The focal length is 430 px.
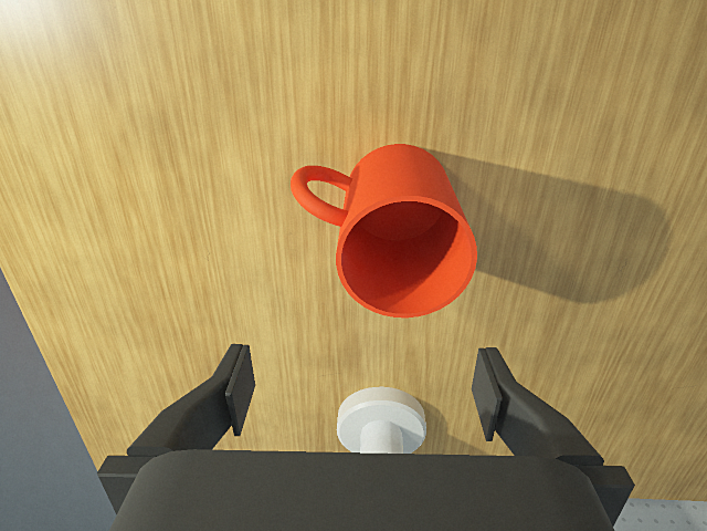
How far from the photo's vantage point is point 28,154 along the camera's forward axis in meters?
0.318

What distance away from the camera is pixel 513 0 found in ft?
0.843

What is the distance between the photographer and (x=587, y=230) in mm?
330

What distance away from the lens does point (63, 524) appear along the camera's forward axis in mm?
1886

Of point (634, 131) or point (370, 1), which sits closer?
point (370, 1)

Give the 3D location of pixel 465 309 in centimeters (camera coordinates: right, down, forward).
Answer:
(9.7, 3.8, 37.2)

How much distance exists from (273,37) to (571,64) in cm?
19.0

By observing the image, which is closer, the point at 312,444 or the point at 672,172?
the point at 672,172

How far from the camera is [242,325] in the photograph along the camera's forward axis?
392mm

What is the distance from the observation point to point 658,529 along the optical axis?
602 millimetres

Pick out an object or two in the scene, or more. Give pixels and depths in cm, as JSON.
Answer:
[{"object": "mug", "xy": [396, 238], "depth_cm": 33.6}]

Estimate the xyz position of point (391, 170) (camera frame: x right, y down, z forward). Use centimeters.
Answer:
(2.3, -5.6, 25.4)

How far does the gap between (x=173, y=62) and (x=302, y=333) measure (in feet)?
0.774

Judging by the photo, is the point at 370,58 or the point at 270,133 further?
the point at 270,133

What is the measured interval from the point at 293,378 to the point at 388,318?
0.391 ft

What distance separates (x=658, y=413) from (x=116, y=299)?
529mm

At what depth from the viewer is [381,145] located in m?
0.304

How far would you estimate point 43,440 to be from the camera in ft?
5.225
